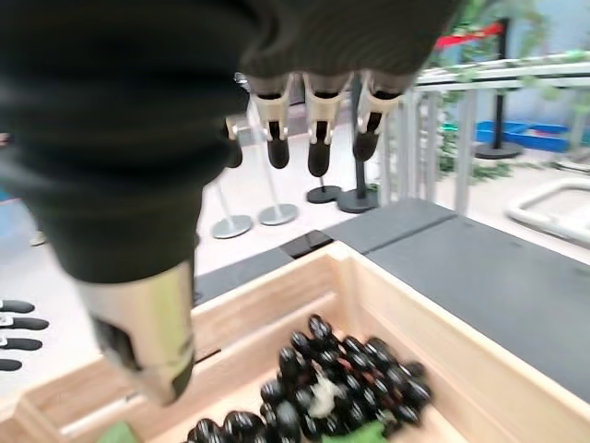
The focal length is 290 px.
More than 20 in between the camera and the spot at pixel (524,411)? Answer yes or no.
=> no
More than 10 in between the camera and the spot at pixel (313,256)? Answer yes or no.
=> yes
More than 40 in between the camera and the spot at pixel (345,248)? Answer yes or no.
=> no
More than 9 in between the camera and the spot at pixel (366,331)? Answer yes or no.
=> yes
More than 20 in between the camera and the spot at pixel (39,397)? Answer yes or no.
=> no
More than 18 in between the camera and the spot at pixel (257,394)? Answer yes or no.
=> no
